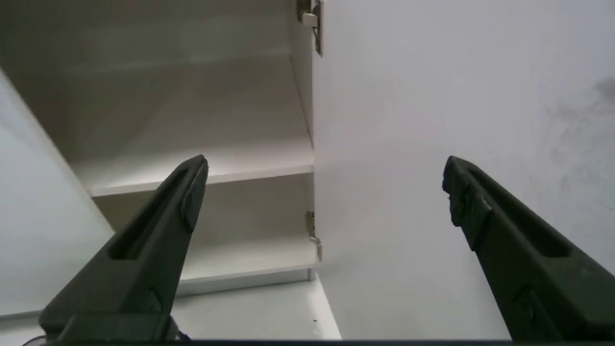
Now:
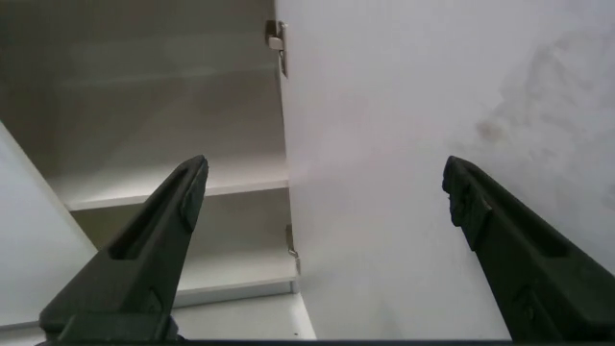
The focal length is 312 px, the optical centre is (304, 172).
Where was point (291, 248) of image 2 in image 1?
[312, 235]
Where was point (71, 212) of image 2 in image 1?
[93, 198]
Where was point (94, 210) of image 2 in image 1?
[114, 196]
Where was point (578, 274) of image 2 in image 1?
on the gripper
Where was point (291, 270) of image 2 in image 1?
[311, 257]
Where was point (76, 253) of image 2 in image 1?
[97, 238]
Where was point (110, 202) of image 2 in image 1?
[132, 188]
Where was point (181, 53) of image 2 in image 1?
[192, 38]
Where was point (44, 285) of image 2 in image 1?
[64, 274]
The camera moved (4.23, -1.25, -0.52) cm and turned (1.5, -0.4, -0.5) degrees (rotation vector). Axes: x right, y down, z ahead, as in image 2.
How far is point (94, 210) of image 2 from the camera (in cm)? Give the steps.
In image 1: (114, 196)
Lens distortion: small
Corrected for the turn = (114, 196) rotated by (-1.5, 0.4, 0.5) degrees = (116, 202)
Parallax in x = 116 - 94 = 22 px
Pixels from centre = 116 - 304 = -188 px
Depth = (focal length * move right - pixels from centre * move ahead) / parallax = (312 * 4.23 - (-188) * (-0.52)) / 22 = (1319.76 - 97.76) / 22 = 1222 / 22 = 55.5 cm
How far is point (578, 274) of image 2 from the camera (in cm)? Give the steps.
In image 1: it moves with the camera, so can't triangulate
Estimated depth ~ 6.9 cm
